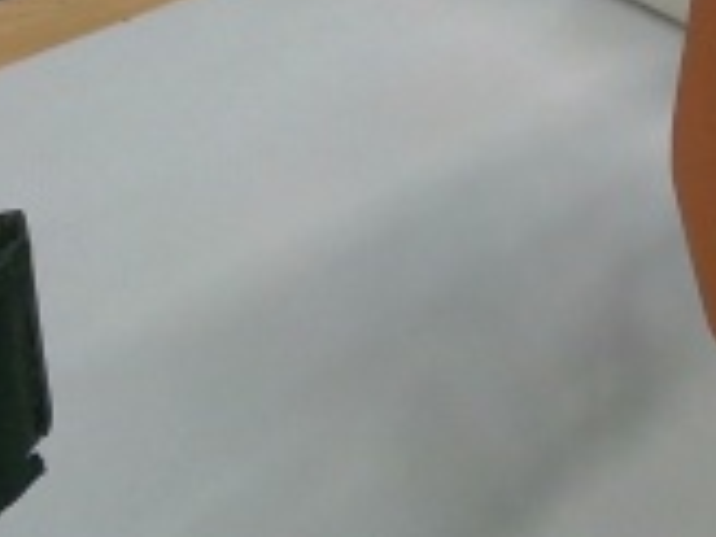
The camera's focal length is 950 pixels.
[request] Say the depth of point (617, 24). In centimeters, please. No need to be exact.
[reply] 41 centimeters
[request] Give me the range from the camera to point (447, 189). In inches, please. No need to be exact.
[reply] 13 inches
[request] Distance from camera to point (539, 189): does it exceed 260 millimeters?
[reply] yes
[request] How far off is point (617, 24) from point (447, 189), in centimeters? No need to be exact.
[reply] 14 centimeters
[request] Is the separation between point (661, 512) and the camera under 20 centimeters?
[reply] no
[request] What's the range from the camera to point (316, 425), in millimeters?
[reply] 270 millimeters
